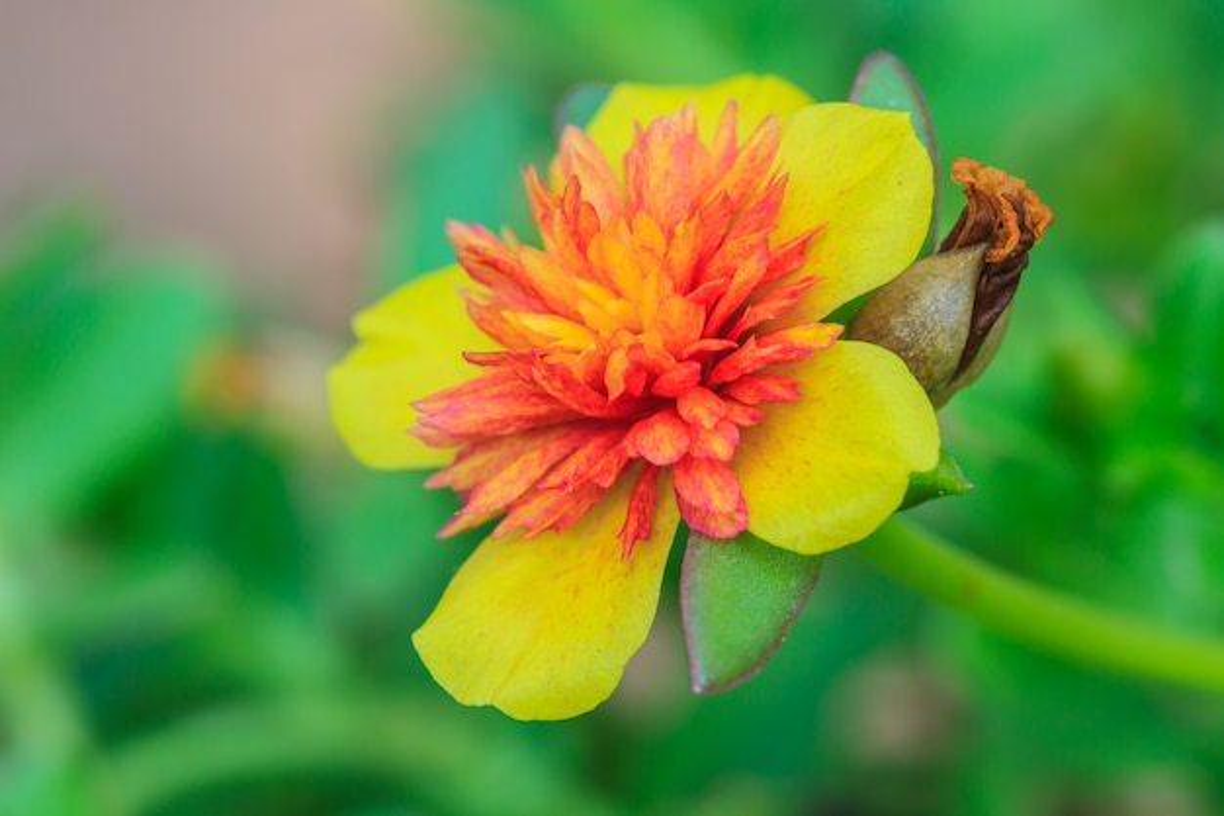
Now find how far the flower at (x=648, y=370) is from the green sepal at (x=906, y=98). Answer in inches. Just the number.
0.8
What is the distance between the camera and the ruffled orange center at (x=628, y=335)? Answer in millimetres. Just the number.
110
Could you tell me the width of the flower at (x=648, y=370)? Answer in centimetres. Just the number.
3.4
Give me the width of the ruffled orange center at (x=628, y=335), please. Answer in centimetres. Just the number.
2.4
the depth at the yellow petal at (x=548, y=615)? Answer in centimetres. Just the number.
11.1
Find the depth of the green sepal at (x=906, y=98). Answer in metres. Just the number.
0.118
